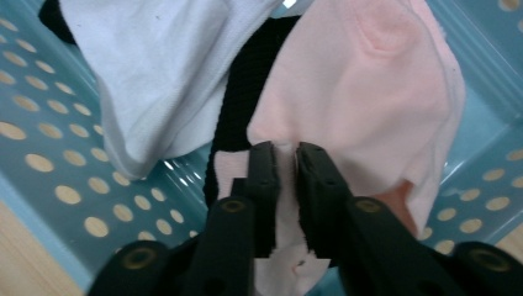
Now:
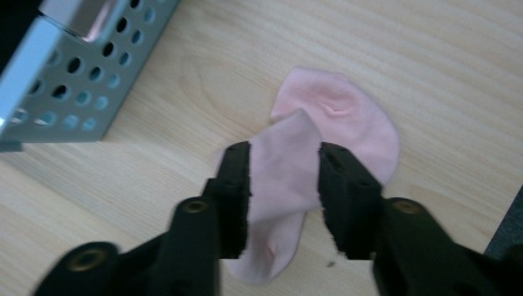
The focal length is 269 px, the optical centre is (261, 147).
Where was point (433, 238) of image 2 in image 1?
on the gripper
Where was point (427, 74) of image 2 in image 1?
out of view
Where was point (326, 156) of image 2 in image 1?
on the gripper
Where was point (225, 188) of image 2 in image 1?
on the gripper
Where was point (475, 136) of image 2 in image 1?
out of view
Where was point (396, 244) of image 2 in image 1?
on the gripper
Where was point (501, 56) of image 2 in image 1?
out of view
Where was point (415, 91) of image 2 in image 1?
out of view
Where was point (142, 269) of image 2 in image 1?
on the gripper
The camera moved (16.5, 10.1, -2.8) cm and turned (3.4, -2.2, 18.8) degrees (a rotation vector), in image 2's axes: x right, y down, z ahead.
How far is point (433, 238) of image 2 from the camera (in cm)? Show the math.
In image 1: it moves with the camera, so can't triangulate
Depth by eye ≈ 6.0 cm
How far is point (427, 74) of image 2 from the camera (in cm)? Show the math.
In image 1: out of view, so can't triangulate
Depth by eye ≈ 16.8 cm
